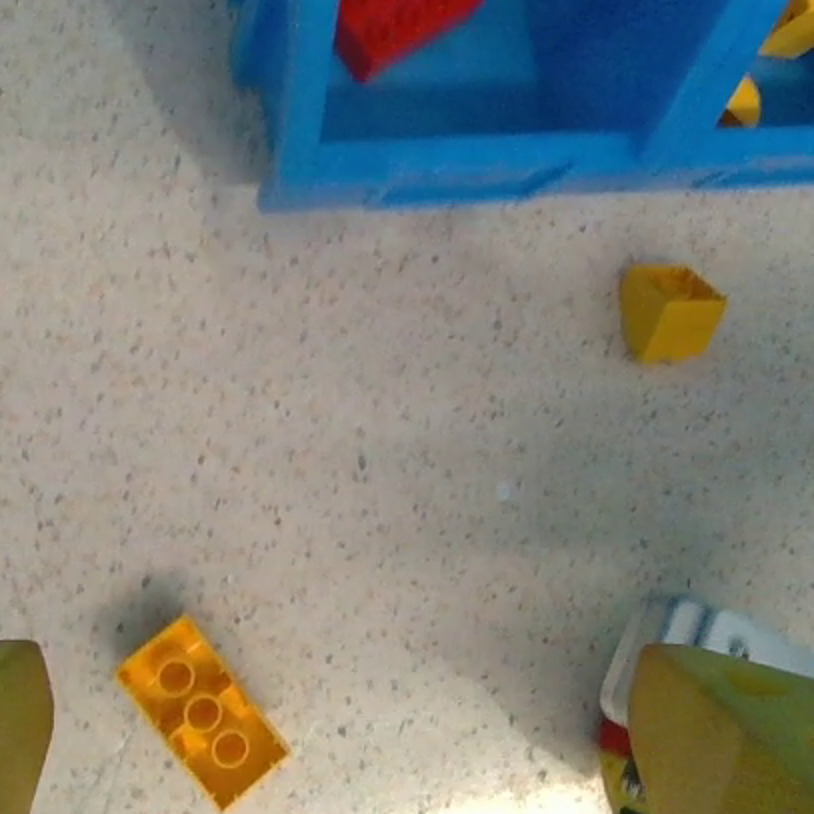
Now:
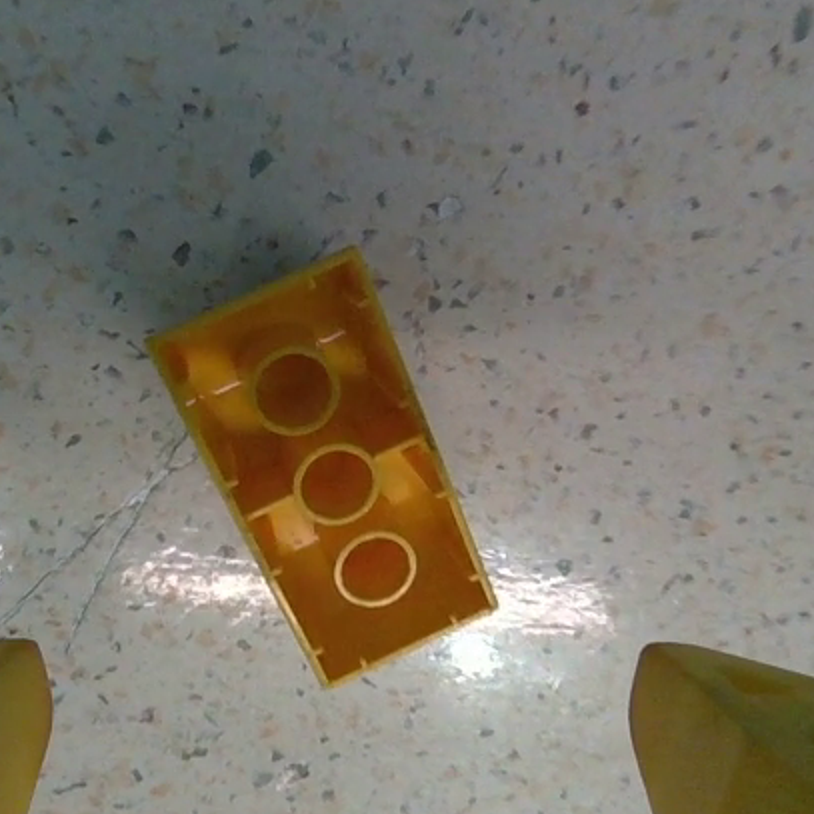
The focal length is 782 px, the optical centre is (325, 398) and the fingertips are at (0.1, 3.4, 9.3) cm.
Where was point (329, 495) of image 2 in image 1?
[201, 718]
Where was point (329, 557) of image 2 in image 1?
[209, 748]
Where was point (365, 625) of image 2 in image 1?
[231, 777]
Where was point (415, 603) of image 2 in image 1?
[252, 761]
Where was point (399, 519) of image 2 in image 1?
[238, 723]
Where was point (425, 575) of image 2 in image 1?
[254, 746]
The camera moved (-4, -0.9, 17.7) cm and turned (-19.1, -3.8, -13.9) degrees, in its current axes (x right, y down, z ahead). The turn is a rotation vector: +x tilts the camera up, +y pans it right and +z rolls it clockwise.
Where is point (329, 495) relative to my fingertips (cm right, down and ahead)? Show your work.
In image 1: (201, 718)
Lens distortion: small
Corrected for the turn = (201, 718) rotated by (19.1, 3.8, 13.9) degrees = (223, 412)
Disparity in x = 223 - 329 = -106 px
Pixels from centre = 223 - 325 = -102 px
Depth = (focal length * move right - pixels from centre * move ahead) / disparity = (782 * (-4) - (-102) * 17.7) / (-106) = (-3128 - (-1805.4)) / (-106) = -1322.6 / (-106) = 12.5 cm
Right of the camera = (x - centre x) * depth / focal length = (329 - 325) * 12.5 / 782 = 0.1 cm
Down from the camera = (y - centre y) * depth / focal length = (495 - 398) * 12.5 / 782 = 1.6 cm
Offset = (right, down, depth) - fingertips = (0.1, 1.6, 12.5) - (0.1, 3.4, 9.3) = (0.0, -1.8, 3.2) cm
Would closing now pinch that exact spot? no
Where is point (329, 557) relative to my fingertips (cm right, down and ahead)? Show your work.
In image 1: (209, 748)
Lens distortion: small
Corrected for the turn = (209, 748) rotated by (19.1, 3.8, 13.9) degrees = (225, 439)
Disparity in y = 439 - 557 = -118 px
Pixels from centre = 439 - 398 = 41 px
Depth = (focal length * move down - pixels from centre * move ahead) / disparity = (782 * (-0.9) - 41 * 17.7) / (-118) = (-703.8 - 725.7) / (-118) = -1429.5 / (-118) = 12.1 cm
Right of the camera = (x - centre x) * depth / focal length = (329 - 325) * 12.1 / 782 = 0.1 cm
Down from the camera = (y - centre y) * depth / focal length = (557 - 398) * 12.1 / 782 = 2.5 cm
Offset = (right, down, depth) - fingertips = (0.1, 2.5, 12.1) - (0.1, 3.4, 9.3) = (0.0, -0.9, 2.8) cm
Would closing now pinch that exact spot? no
